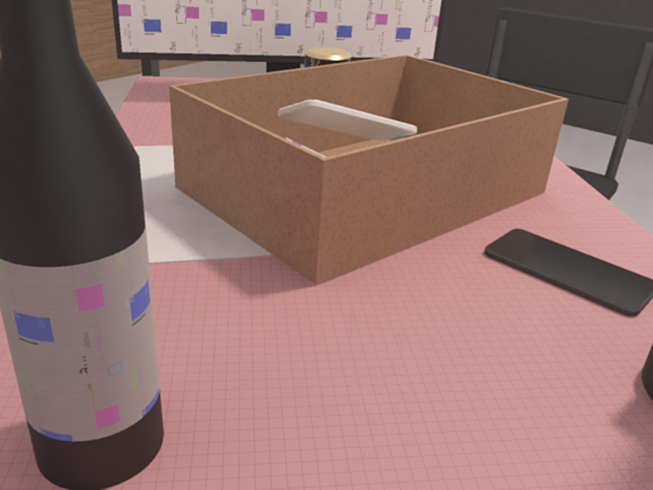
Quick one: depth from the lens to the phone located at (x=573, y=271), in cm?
59.6

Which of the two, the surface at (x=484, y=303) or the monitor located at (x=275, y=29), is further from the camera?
monitor located at (x=275, y=29)

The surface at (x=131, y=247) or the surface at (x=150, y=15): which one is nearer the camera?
surface at (x=131, y=247)

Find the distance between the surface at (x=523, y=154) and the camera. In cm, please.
71.0

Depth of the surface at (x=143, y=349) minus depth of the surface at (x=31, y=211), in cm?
6.9

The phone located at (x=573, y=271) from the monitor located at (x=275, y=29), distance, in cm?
62.4

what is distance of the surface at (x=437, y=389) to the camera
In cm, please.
44.8

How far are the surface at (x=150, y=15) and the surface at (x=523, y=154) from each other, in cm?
59.8

